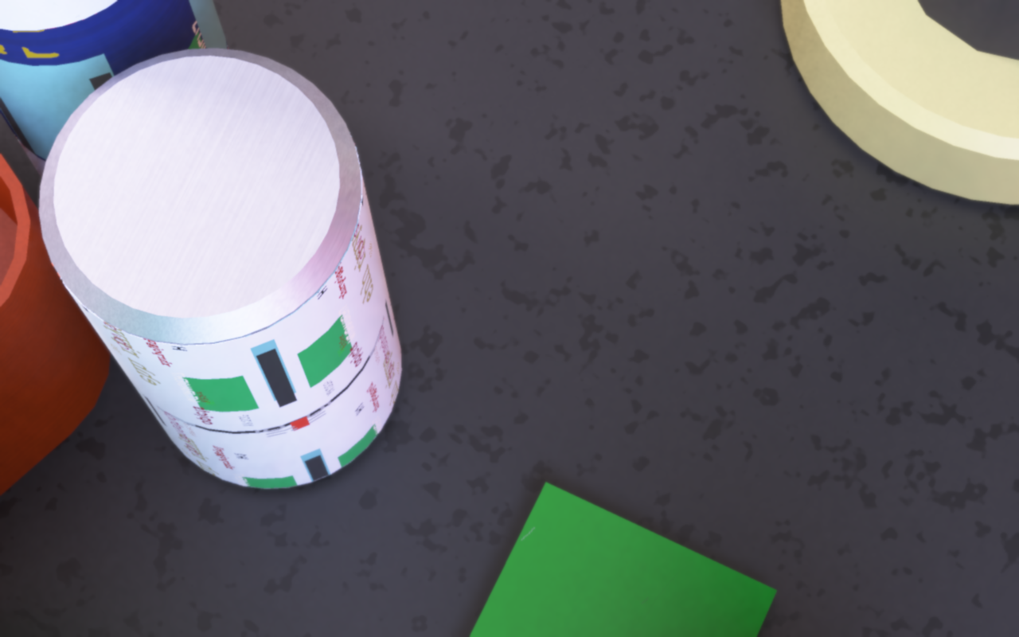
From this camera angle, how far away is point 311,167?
0.36 metres

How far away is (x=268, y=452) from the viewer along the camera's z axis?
0.43 m

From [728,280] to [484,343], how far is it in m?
0.07

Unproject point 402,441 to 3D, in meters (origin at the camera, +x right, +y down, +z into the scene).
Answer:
(-0.028, 0.032, 0.472)

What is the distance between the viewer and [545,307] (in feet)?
1.59

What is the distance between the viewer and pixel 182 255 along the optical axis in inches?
14.14

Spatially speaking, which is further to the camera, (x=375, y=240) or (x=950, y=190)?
(x=950, y=190)

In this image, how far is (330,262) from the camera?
36.1 cm

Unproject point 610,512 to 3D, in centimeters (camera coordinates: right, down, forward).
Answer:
(2.5, 4.9, 45.6)

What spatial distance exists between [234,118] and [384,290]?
6.8cm

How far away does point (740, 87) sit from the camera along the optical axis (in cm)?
50.6

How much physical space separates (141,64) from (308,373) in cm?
7.5

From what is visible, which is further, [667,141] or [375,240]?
[667,141]

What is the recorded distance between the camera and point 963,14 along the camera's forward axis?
0.46 metres

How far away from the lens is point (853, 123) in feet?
1.60

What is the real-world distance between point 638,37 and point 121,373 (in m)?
0.17

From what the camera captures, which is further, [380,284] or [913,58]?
[913,58]
